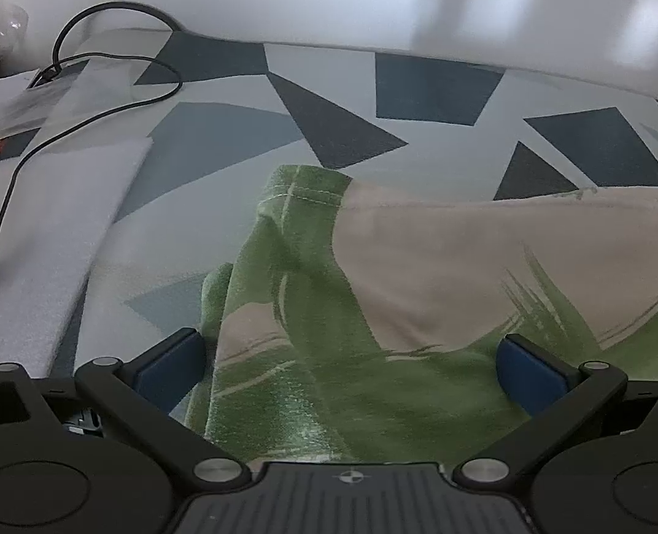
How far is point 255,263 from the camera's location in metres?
0.163

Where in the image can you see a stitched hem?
(287,191)

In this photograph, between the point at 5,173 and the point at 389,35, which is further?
the point at 389,35

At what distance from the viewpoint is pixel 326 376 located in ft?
0.466

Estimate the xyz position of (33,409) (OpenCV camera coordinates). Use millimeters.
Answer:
(-56, 28, 71)

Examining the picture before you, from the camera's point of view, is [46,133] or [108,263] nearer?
[108,263]

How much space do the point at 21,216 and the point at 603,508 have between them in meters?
0.284

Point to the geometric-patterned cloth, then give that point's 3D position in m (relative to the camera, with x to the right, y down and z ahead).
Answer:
(336, 118), at (0.004, -0.094, 0.278)

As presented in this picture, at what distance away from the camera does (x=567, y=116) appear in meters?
0.293

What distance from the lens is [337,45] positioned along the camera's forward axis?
14.41 inches

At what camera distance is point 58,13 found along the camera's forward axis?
1.174ft

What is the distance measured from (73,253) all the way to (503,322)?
19.5cm

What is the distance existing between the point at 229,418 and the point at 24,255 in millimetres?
158

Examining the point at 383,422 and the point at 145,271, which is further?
the point at 145,271

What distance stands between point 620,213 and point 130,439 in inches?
8.43

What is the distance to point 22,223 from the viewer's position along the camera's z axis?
0.712 ft

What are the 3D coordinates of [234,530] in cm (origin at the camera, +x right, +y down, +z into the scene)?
(-1.2, 3.4, 5.1)

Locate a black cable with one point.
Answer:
[11,191]

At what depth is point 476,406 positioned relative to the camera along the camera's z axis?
0.440 ft

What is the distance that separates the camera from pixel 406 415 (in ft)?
0.433
